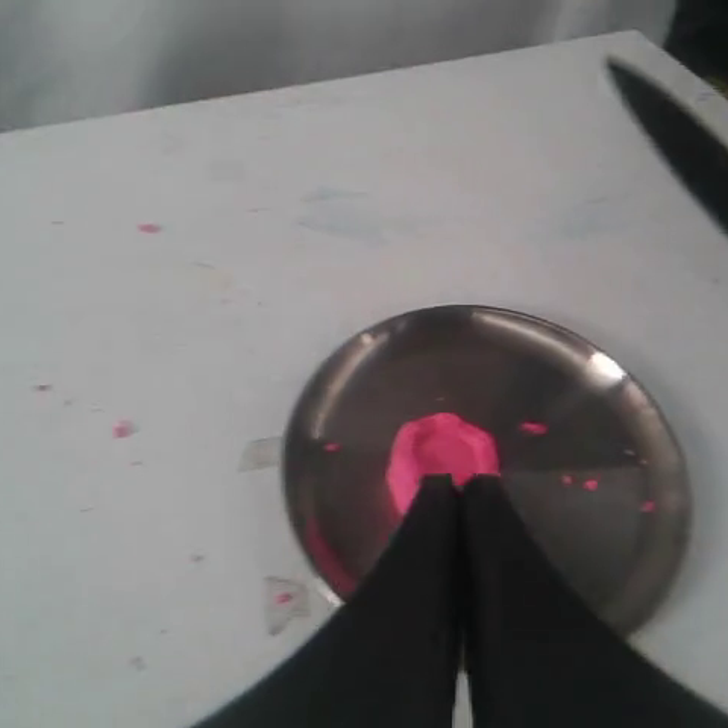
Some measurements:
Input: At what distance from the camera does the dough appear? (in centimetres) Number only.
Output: 44.6
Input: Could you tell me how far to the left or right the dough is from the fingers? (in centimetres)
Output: left: 0.5
